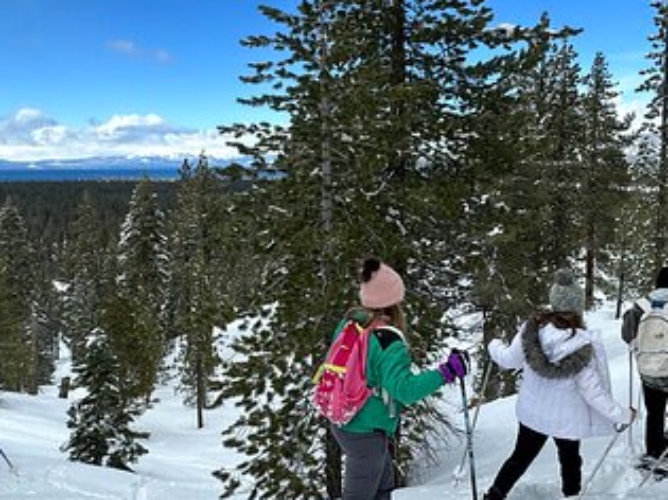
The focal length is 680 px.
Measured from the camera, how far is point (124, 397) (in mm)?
26131

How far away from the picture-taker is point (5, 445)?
19.2 metres

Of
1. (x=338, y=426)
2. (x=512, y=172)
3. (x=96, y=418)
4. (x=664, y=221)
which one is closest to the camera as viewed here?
(x=338, y=426)

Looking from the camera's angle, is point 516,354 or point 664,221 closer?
point 516,354

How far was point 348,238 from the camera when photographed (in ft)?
35.8

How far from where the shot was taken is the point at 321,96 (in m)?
11.2

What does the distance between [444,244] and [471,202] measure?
954 mm

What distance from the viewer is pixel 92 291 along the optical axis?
195 feet

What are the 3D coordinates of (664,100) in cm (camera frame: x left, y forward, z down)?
(-1518, 3308, -702)

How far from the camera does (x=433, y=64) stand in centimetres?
1320

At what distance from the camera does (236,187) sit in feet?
44.3

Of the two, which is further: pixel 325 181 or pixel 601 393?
pixel 325 181

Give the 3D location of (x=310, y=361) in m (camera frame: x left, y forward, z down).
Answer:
(0.45, 11.92, 1.91)

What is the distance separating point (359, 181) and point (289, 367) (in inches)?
137

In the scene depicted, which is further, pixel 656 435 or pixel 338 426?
pixel 656 435

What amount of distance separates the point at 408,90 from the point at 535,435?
618 cm

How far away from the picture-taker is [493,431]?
14.9 meters

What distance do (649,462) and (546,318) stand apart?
8.98 feet

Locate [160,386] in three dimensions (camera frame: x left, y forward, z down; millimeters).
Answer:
(15706, 60163, 12179)

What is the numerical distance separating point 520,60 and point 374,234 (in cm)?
463

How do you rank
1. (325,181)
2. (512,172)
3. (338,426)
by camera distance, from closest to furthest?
(338,426)
(325,181)
(512,172)

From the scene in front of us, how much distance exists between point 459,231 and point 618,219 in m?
24.6

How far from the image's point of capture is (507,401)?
19009 millimetres
